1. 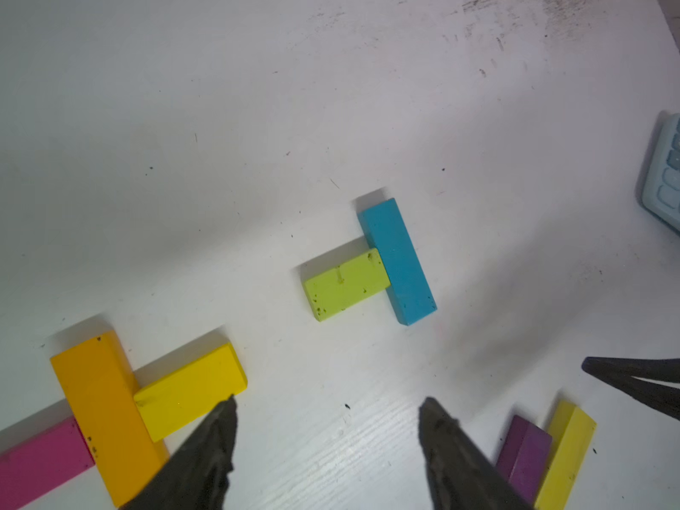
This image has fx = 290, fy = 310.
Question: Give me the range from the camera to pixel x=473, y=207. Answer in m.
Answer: 0.263

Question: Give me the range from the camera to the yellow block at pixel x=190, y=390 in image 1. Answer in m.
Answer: 0.176

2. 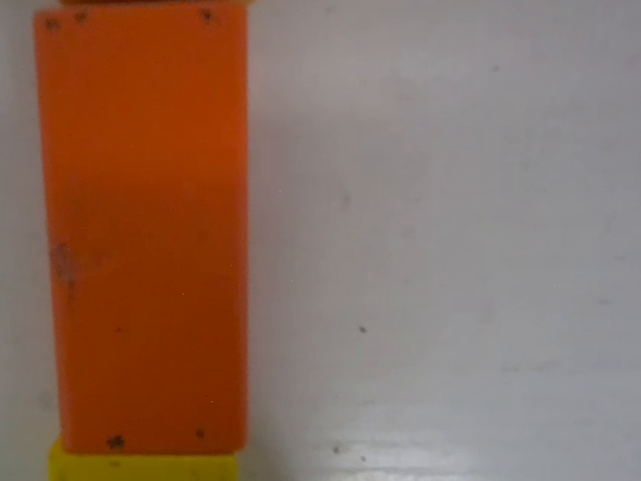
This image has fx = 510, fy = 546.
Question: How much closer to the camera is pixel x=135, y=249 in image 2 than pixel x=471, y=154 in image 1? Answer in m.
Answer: 0.197

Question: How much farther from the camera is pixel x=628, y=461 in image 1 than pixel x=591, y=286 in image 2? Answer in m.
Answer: 0.189

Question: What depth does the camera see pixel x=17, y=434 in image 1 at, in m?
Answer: 0.161

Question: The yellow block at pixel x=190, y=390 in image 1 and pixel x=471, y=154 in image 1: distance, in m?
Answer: 0.286

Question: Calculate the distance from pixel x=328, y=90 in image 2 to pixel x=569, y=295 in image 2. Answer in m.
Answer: 0.051

